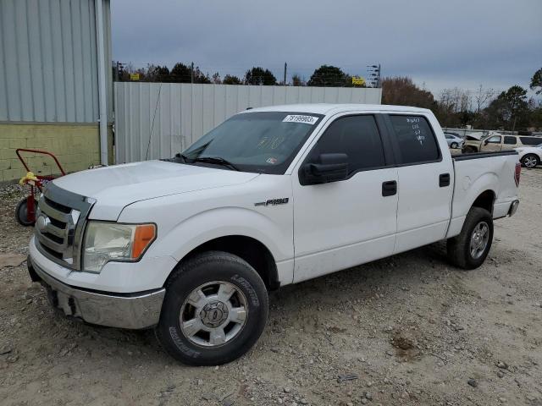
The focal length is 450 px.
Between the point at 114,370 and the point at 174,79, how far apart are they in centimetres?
1486

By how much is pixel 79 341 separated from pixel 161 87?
8.57 m

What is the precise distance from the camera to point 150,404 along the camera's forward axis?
8.96 feet

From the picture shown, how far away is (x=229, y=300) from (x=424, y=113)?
307 cm

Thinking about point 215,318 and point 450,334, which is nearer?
point 215,318

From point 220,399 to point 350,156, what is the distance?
2.19 meters

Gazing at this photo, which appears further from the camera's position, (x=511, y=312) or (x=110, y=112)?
(x=110, y=112)

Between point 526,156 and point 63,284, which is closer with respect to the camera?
point 63,284

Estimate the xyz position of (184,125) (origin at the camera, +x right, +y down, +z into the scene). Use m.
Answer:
(-2.15, -1.92, 11.02)

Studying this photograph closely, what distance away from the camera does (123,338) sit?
345 centimetres

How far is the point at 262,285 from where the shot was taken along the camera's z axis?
3170mm

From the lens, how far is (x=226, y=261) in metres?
3.01

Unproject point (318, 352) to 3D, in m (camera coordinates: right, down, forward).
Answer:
(0.36, 1.14, 3.40)

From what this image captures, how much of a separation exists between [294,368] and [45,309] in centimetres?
223

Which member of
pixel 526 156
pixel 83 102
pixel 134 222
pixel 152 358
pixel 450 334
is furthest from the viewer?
pixel 526 156

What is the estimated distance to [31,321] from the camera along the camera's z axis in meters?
3.63

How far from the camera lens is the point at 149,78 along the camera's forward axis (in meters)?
16.5

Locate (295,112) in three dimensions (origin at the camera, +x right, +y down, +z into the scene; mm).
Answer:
(217, -810, 4000)

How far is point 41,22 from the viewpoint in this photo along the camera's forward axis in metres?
9.14

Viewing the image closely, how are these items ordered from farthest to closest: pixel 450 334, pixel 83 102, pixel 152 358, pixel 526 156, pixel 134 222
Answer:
pixel 526 156 → pixel 83 102 → pixel 450 334 → pixel 152 358 → pixel 134 222

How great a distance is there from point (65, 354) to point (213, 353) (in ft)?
3.60

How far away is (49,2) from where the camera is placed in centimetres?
920

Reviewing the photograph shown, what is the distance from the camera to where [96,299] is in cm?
269
